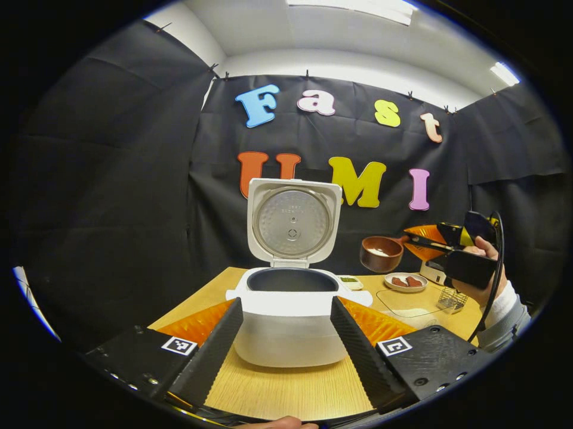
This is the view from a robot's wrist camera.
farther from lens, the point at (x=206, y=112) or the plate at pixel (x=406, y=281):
point at (x=206, y=112)
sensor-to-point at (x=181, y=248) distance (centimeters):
81.8
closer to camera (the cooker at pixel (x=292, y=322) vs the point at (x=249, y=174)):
cooker at pixel (x=292, y=322)
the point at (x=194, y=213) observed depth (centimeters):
88.2
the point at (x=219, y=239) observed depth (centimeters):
90.7
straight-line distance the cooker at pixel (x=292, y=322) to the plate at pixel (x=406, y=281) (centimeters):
67.2
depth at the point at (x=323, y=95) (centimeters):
89.2
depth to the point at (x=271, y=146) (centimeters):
91.7
